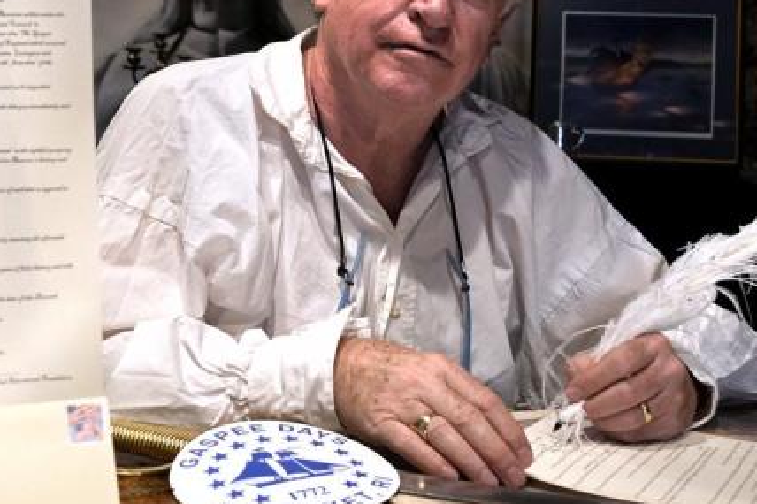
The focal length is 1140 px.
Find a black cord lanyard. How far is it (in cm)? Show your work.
Pixel: (455, 234)
Endpoints: (310, 103), (473, 329)
Apparent span = √((473 − 310)² + (329 − 103)²) = 279 px
Real span ≈ 27.9 cm
Distance = focal length × real span ÷ apparent span = 1140 × 27.9 ÷ 279 = 114.0 cm
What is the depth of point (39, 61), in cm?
57.1
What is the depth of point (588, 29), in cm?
246.5
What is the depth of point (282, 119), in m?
1.098
